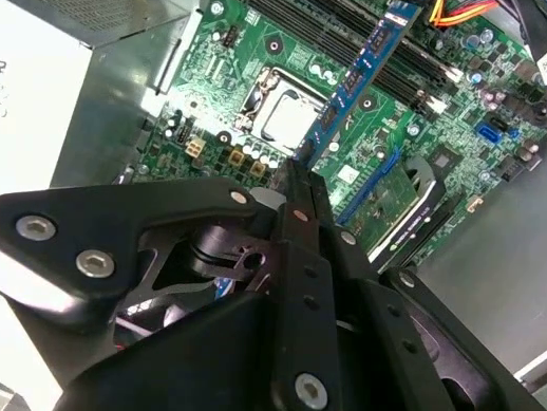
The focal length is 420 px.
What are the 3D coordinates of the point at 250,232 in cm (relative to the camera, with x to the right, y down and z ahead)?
(-0.6, 0.8, 11.7)

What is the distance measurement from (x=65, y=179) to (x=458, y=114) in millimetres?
253

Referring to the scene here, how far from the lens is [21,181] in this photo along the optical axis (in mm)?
178

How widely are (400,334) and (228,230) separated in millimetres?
50

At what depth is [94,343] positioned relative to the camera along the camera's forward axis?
0.237 feet

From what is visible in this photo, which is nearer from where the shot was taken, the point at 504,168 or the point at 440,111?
the point at 440,111

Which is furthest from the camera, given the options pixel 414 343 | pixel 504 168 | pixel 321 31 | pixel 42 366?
pixel 504 168

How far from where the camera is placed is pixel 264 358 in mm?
71

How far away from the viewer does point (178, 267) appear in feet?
0.362

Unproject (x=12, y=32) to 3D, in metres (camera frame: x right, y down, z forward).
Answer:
(-0.094, -0.062, 0.149)

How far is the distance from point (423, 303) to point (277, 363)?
6.5cm

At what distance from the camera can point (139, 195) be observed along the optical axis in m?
0.097

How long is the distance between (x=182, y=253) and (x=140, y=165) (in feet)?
0.782

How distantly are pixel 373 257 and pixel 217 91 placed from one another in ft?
0.515

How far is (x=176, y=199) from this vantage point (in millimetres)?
103

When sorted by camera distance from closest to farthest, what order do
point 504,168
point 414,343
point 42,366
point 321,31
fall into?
point 42,366 < point 414,343 < point 321,31 < point 504,168

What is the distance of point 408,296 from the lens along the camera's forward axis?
0.117 m

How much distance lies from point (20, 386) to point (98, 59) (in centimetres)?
12.5

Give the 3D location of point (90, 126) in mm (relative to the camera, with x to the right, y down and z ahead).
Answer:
(-85, -37, 194)

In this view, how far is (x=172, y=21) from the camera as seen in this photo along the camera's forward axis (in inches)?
9.73

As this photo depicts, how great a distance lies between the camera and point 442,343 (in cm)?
10.8

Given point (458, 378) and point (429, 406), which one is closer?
point (429, 406)

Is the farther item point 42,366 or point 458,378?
point 458,378
